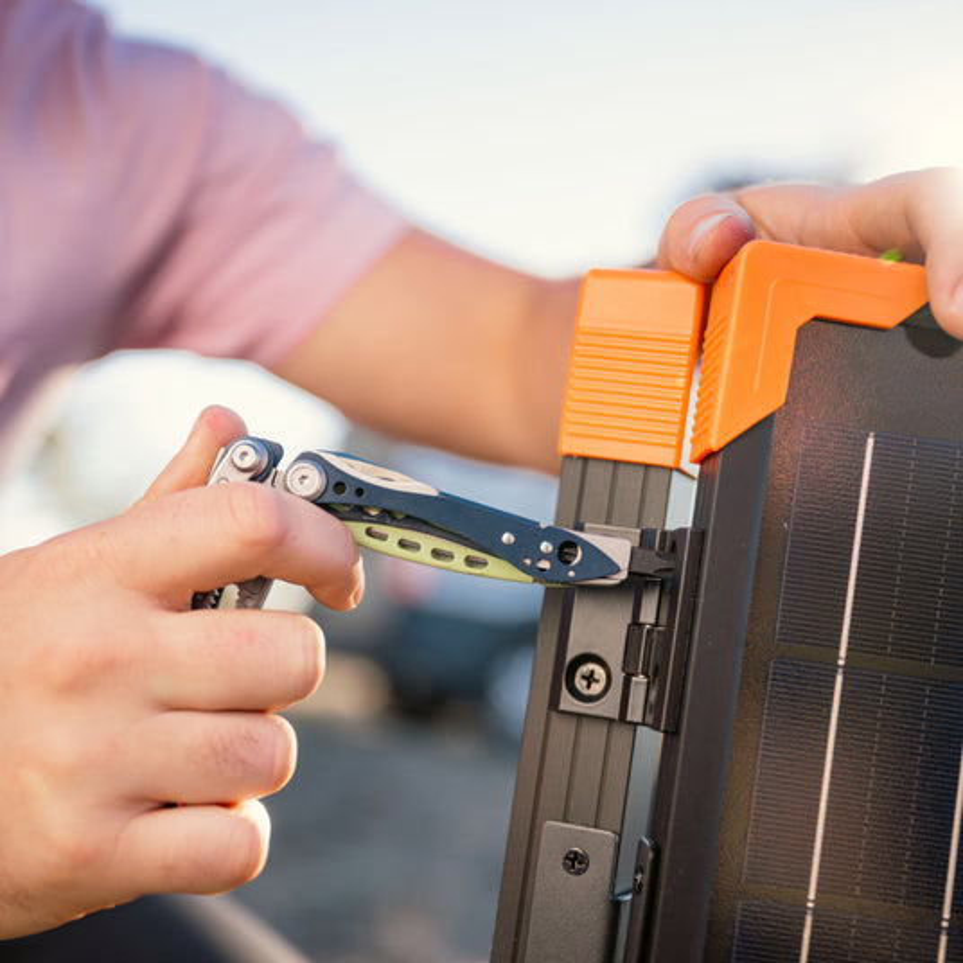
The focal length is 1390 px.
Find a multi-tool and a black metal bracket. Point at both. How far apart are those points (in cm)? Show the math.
Multi-tool: pixel (428, 523), depth ≈ 33.4 cm
Black metal bracket: pixel (635, 633), depth ≈ 34.5 cm
Gap across the image ≈ 5.8 cm
Depth gap = 34.5 - 33.4 = 1.1 cm
Distance = sqrt(gap across the image^2 + depth gap^2) = sqrt(5.8^2 + 1.1^2) = 5.9 cm
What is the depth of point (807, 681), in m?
0.332
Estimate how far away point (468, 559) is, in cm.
33.5
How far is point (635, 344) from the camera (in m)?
0.360
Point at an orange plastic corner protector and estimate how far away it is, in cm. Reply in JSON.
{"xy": [777, 320], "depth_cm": 33.5}
